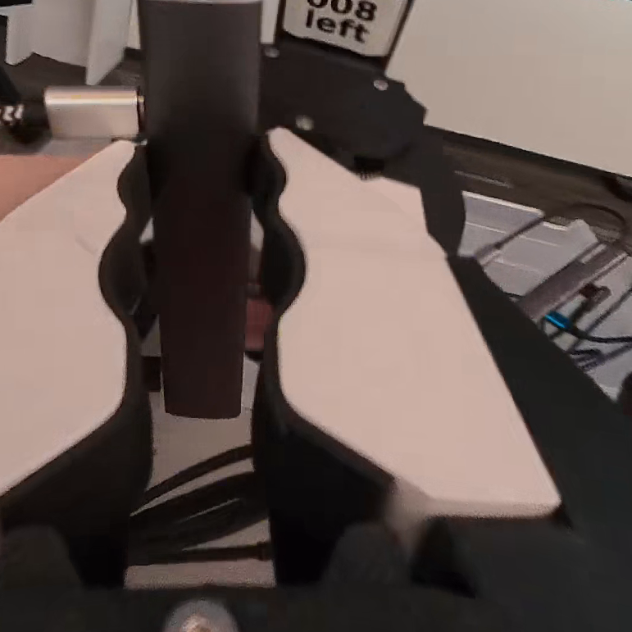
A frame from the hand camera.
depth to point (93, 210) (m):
0.10
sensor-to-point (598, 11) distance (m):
2.65
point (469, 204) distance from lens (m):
0.56
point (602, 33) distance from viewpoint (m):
2.71
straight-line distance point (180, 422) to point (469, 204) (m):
0.29
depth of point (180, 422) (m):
0.43
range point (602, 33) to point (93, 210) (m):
3.08
